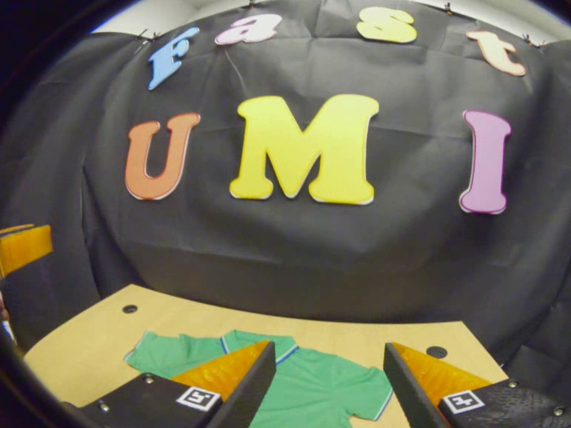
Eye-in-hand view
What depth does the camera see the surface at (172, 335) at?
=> 45.9 cm
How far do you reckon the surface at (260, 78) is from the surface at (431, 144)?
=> 50.9 cm
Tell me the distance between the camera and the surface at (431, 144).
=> 47.4 cm
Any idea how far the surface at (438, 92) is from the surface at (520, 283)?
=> 69.1 cm
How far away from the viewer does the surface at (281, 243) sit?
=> 57.6 cm
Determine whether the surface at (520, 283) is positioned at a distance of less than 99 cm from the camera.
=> yes
